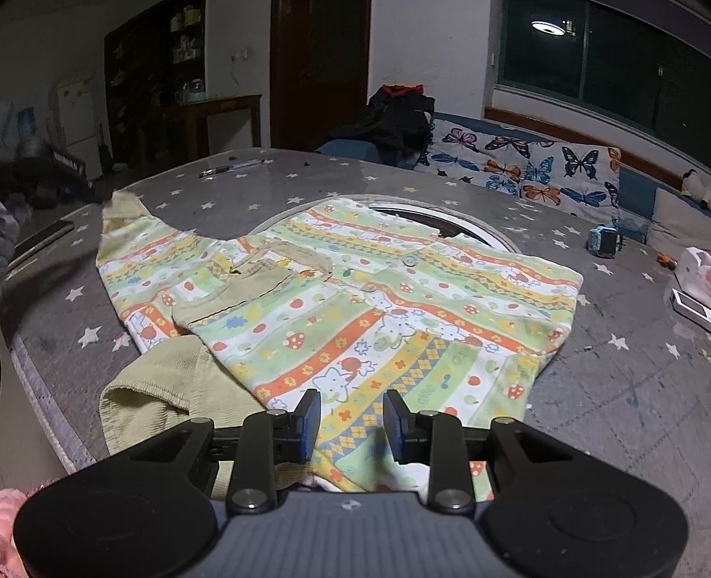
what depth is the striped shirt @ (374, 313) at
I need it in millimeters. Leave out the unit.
241
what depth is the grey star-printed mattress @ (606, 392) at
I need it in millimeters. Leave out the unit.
204
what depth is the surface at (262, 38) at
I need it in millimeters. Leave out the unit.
2229
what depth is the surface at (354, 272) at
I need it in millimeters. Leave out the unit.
320
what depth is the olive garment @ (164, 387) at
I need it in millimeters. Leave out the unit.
165
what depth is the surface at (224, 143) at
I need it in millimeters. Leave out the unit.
2904
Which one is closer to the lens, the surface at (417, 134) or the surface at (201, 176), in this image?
surface at (201, 176)
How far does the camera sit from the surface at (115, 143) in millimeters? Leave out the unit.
3508
